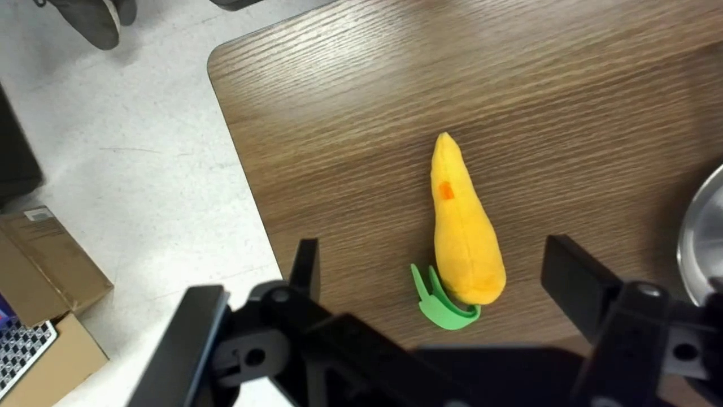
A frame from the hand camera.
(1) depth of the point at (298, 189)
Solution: Somewhere near 0.31 m.
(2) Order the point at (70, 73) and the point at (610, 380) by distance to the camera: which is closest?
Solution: The point at (610, 380) is the nearer one.
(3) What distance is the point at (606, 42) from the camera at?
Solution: I'd say 0.27 m.
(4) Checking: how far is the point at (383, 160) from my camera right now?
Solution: It's 0.30 m away.
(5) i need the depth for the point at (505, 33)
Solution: That's 0.27 m.
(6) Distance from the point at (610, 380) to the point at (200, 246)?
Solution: 1.11 m
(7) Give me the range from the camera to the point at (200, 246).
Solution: Around 1.08 m.
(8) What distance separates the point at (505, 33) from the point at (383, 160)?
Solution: ~0.12 m
